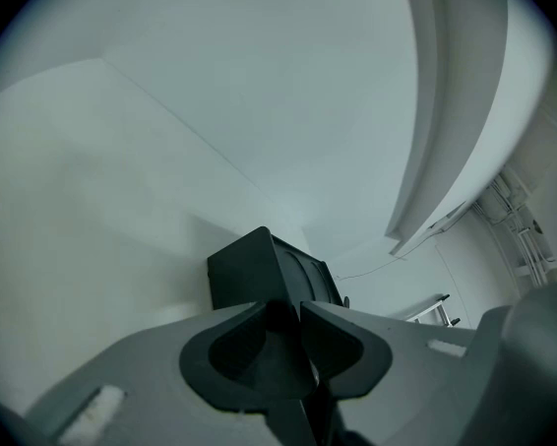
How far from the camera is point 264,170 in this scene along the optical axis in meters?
0.379

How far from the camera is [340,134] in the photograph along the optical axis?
13.25 inches

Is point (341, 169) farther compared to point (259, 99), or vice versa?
point (341, 169)

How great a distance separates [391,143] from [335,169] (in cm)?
21.5

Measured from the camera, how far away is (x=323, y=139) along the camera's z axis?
34.0cm

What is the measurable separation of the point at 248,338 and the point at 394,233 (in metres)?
1.658

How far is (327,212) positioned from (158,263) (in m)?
0.634

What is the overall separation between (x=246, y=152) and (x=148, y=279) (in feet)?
1.018

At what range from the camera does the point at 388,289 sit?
158.9cm

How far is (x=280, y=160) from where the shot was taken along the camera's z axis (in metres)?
0.366

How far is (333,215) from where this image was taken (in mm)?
677

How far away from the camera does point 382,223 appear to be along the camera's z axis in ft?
3.263

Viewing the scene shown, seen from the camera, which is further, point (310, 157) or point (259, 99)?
point (310, 157)

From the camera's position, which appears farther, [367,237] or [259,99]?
[367,237]

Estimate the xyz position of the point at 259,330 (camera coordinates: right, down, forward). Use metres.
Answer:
(-0.013, 0.071, 0.084)

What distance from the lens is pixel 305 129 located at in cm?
30.8

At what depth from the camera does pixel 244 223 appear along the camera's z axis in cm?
26.0

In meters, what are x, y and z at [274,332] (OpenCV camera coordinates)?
(-0.003, 0.079, 0.092)

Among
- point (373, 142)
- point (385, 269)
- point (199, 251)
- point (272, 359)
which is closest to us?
point (272, 359)

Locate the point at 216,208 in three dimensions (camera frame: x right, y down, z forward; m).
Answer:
(-0.090, -0.022, 0.205)

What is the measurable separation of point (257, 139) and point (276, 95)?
0.317 ft

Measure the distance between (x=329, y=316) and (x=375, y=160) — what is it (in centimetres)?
54.6

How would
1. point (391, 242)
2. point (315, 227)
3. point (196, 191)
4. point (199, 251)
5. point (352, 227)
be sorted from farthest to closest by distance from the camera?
1. point (391, 242)
2. point (352, 227)
3. point (315, 227)
4. point (196, 191)
5. point (199, 251)
